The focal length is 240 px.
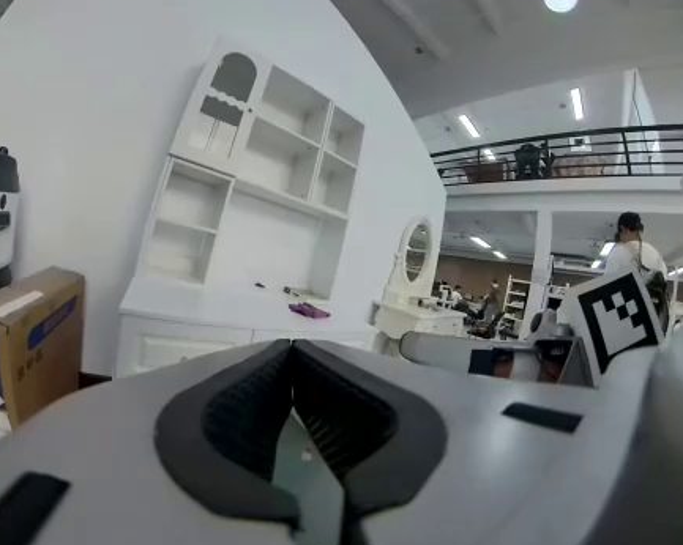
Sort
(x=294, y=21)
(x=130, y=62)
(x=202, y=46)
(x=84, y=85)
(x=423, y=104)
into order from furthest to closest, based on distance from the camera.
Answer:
(x=423, y=104) → (x=294, y=21) → (x=202, y=46) → (x=130, y=62) → (x=84, y=85)

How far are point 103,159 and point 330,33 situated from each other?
1791 millimetres

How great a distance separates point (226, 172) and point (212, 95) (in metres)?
0.347

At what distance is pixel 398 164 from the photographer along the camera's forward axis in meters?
1.967

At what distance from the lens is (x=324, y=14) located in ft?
3.897

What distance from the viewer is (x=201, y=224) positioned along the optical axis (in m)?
1.022

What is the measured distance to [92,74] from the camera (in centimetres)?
45.7

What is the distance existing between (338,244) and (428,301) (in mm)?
1264

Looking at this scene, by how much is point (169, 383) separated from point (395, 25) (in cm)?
567.2

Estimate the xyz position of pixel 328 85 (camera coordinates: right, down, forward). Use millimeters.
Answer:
(-33, -1277, 1338)

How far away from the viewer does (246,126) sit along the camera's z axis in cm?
84.2

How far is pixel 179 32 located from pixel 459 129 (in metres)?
5.591

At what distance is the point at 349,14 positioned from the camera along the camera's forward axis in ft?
9.806

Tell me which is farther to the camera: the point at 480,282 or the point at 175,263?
the point at 480,282

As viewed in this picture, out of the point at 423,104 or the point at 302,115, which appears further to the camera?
the point at 423,104

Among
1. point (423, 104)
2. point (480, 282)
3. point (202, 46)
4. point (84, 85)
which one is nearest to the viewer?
point (84, 85)

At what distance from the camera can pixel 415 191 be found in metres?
2.206

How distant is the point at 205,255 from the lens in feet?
3.134

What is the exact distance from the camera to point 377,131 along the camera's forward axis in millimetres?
1728

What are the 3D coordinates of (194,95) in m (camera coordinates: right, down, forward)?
(-0.568, -0.706, 0.664)

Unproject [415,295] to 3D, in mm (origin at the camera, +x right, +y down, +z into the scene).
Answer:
(724, 231, 2385)

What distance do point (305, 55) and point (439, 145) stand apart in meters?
4.872

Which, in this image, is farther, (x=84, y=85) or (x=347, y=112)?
(x=347, y=112)
